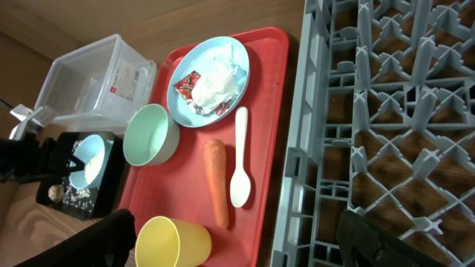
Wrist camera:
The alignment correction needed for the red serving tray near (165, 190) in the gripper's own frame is 125 millimeters left and 201 millimeters down.
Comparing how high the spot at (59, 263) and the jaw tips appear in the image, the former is lower.
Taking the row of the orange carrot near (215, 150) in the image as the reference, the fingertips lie below it.
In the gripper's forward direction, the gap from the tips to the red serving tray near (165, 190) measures 276 millimeters.
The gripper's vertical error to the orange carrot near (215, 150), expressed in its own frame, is 104 millimeters down.
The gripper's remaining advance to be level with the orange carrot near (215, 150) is 246 millimeters.
